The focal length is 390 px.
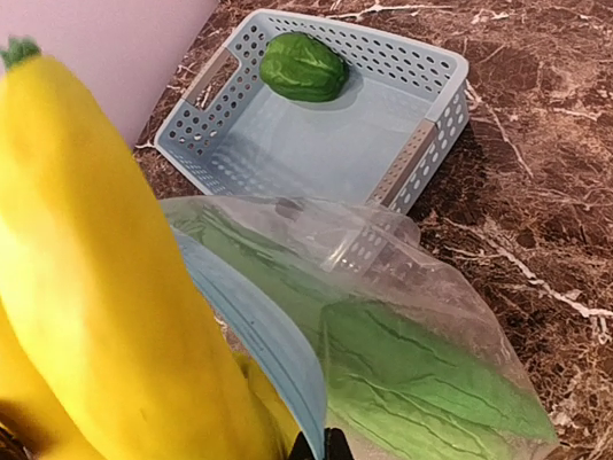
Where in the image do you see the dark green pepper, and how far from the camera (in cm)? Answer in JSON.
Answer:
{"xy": [303, 67], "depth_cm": 39.0}

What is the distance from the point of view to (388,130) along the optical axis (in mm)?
376

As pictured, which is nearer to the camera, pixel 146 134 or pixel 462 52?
pixel 462 52

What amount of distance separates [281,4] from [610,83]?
474 mm

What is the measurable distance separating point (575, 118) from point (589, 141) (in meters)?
0.026

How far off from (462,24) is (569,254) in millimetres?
276

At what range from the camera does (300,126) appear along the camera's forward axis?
17.09 inches

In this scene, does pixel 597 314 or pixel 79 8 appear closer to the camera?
pixel 597 314

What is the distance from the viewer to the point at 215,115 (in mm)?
466

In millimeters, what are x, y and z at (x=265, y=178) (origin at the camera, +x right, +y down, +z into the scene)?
(-45, -57, 434)

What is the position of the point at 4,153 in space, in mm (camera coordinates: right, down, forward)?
(-43, -11, 44)

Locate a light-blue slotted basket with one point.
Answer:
[423,160]

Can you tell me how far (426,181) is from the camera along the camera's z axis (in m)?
0.334

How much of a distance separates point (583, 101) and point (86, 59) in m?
0.690

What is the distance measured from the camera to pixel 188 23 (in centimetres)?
67.8

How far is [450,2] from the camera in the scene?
0.393 m

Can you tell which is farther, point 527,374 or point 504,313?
point 504,313

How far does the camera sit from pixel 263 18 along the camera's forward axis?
0.429m

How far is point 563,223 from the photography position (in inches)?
10.67
